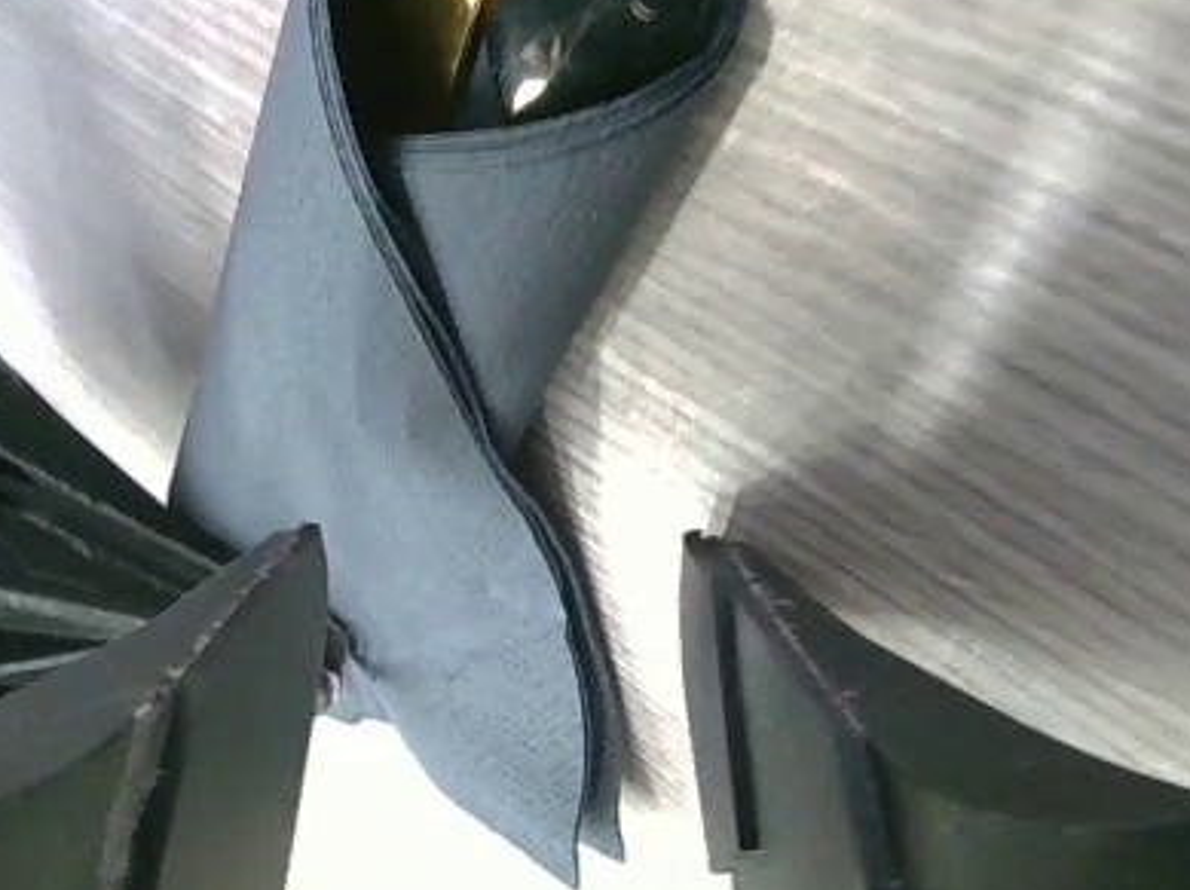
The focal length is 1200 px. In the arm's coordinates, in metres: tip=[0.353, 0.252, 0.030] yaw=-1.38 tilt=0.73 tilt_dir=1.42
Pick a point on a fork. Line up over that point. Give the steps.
Fork: at (601, 4)
Going straight down, the gripper lands at: (596, 489)
Error right in the image: about 0.003 m
Error up in the image: about 0.068 m
Image right, in the arm's axes = (cos(yaw), sin(yaw)) = (cos(-1.38), sin(-1.38)) = (0.190, -0.982)
Image up, in the arm's axes = (-sin(yaw), cos(yaw)) = (0.982, 0.190)
Move = error right * image right + error up * image up = 0.003 * (0.190, -0.982) + 0.068 * (0.982, 0.190) = (0.067, 0.010) m
Target = tip + move = (0.353, 0.252) + (0.067, 0.010) = (0.420, 0.262) m
Length of the move = sqrt(0.067^2 + 0.010^2) = 0.068 m
Lined up before moving (within 0.02 m)? 0.068 >= 0.02, so no
